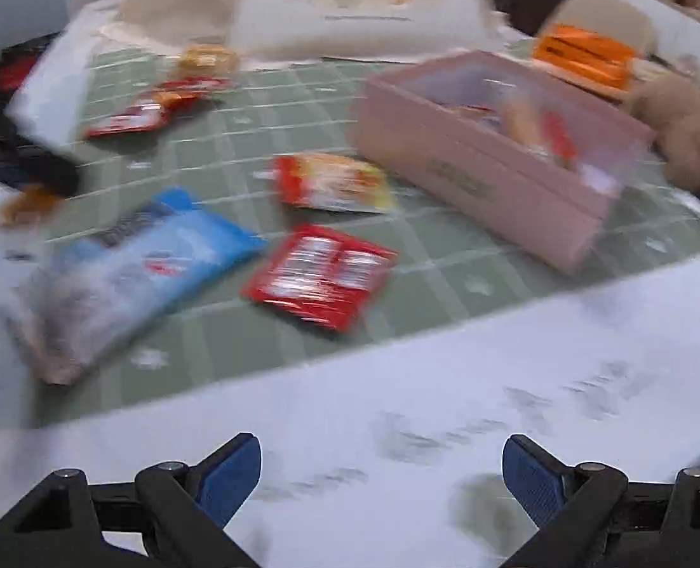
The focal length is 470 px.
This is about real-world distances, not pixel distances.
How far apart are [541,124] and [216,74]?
1.113ft

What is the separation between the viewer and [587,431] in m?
0.229

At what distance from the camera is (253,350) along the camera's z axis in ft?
0.829

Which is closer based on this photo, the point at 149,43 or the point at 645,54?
the point at 149,43

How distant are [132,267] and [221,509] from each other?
21.5 centimetres

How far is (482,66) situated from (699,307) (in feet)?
1.051

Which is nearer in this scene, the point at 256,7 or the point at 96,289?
the point at 96,289

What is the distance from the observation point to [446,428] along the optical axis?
22.8 cm

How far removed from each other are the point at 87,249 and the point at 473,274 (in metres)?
0.263

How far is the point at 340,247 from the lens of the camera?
0.304 m

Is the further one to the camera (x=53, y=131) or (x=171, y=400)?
(x=53, y=131)

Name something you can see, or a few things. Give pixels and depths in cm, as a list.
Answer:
- small red packet [321, 276]: 28.5 cm
- open pink box [493, 154]: 30.9 cm
- blue packet [152, 256]: 28.1 cm
- red-and-yellow packet [333, 180]: 34.0 cm

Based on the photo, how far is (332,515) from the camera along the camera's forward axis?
0.192 metres

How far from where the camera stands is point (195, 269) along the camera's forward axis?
27.9 centimetres

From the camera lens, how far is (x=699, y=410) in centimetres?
23.8

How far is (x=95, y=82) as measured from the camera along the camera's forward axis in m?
0.520

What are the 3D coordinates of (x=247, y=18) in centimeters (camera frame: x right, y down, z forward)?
(-13.0, -33.2, 51.4)

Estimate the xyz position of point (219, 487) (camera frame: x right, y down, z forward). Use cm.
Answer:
(-3.1, 4.6, 9.9)
